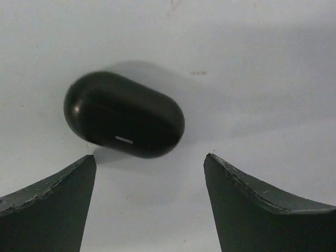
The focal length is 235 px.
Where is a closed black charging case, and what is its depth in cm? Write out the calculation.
Pixel: (123, 114)
Edges: (66, 93), (180, 138)
Apparent size = sqrt((180 - 66)^2 + (138 - 93)^2) = 123 px
Real size ≈ 6.6 cm
Depth = focal length * real size / apparent size = 235 * 6.6 / 123 = 12.6 cm
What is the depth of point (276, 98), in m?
0.16
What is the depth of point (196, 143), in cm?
16.3
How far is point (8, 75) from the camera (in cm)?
11.8
